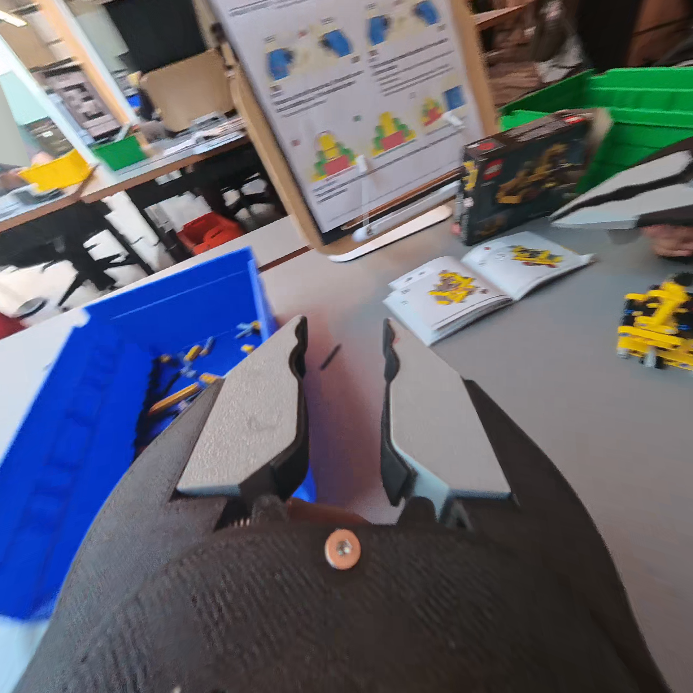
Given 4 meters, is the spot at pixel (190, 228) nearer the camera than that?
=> Yes.
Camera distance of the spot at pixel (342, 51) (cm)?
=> Depth: 33.8 centimeters.
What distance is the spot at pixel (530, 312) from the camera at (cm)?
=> I'd say 32.7 centimeters.
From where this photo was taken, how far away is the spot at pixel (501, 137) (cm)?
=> 35.2 centimeters from the camera.
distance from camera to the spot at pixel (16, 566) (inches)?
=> Roughly 7.4 inches.
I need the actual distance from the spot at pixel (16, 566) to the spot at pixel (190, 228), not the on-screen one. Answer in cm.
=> I get 217.8 centimeters.
